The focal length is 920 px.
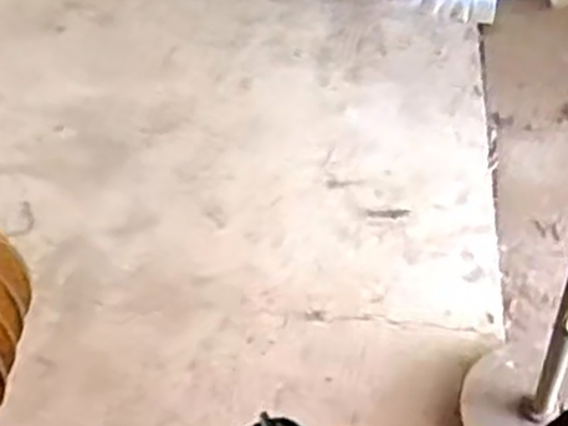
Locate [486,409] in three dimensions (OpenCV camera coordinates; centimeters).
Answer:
(21.2, 20.4, 97.0)

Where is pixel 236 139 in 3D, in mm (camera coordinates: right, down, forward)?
(-67, -105, 1314)

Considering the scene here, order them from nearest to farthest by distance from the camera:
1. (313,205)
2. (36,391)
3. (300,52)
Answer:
(36,391) < (313,205) < (300,52)

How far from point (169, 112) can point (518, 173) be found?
50.5 cm

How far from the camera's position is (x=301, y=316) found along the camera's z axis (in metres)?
1.12

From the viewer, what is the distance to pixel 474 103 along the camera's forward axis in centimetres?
131.9

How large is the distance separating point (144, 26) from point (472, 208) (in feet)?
2.07

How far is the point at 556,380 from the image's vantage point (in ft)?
3.10

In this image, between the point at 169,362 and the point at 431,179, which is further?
the point at 431,179

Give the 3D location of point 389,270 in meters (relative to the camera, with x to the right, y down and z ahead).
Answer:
(0.131, 0.070, 1.143)

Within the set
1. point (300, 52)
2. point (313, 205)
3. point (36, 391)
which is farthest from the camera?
point (300, 52)

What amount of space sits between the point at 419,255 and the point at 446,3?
504mm

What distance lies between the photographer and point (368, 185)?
4.076ft

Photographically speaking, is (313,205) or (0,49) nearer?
(313,205)

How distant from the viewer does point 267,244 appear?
119.9 centimetres

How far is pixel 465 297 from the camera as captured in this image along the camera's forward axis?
1.11 meters

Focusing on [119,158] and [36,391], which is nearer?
[36,391]

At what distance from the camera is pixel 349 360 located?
1073 millimetres

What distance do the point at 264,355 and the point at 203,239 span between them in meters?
0.21

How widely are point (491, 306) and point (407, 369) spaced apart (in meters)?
0.13

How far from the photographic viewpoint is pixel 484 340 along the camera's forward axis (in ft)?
3.50

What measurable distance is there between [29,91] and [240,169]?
0.36 metres

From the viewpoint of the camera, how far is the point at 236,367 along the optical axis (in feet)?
3.55
